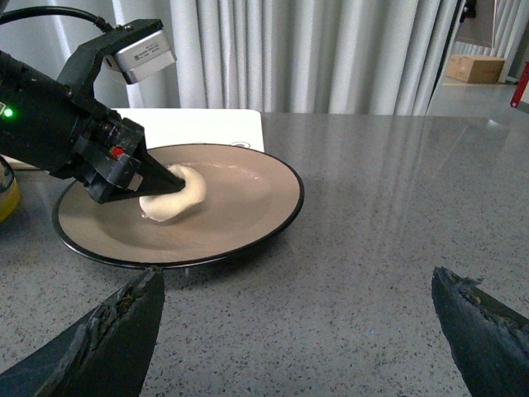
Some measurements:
Measured against the claw, the grey-beige plate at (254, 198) lies left.
Measured along the approach axis, the fingertips are short of the grey-beige plate by 22 centimetres.
